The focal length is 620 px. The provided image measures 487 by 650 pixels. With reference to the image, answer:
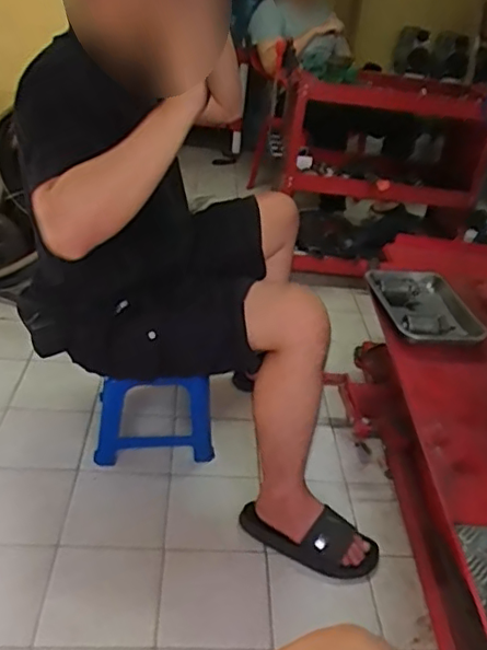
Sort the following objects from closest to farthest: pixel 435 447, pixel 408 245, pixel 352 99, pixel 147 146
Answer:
pixel 147 146 < pixel 435 447 < pixel 408 245 < pixel 352 99

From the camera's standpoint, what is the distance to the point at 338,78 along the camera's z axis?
211.4 cm

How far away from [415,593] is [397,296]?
0.651 metres

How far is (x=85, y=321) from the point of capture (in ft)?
3.697

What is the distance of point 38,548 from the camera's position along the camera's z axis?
1.194m

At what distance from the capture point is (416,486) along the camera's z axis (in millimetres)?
1327

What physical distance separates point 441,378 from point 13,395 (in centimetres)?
102.8

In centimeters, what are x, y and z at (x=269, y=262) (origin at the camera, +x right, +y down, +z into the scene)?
(6.6, -15.7, 154.5)

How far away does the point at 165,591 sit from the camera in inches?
45.24

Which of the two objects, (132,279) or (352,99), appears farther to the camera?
(352,99)

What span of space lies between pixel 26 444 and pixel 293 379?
0.677 metres

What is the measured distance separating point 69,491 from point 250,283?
609mm

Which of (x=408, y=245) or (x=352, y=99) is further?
(x=352, y=99)

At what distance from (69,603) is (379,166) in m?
1.838

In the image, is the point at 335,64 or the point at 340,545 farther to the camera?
the point at 335,64

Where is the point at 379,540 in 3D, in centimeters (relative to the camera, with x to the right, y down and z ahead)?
(28.4, 44.8, 129.4)

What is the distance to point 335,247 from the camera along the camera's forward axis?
2416 mm

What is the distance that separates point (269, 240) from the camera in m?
1.510

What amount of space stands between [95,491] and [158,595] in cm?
27.2

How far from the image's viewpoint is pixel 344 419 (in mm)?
1604

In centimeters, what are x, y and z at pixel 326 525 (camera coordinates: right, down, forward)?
(16.4, 39.5, 122.5)

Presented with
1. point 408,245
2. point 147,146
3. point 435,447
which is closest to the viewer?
point 147,146

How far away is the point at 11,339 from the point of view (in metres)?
1.799
